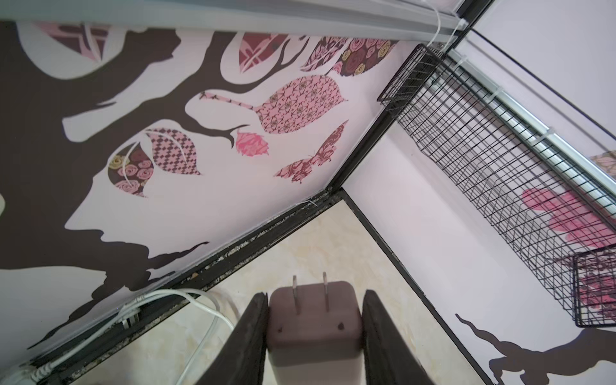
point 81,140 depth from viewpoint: 6 in
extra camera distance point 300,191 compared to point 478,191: 5 in
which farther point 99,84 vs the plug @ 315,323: point 99,84
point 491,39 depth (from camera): 14 in
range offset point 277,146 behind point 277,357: 9 in
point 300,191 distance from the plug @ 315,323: 19 in
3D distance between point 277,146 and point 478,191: 17 in
